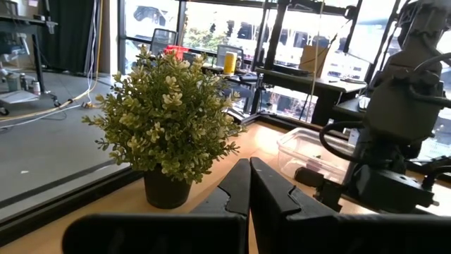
remaining stroke from the jaw tips to the bushy green potted plant:
137 millimetres
lateral correction for the bushy green potted plant:
left by 78 millimetres
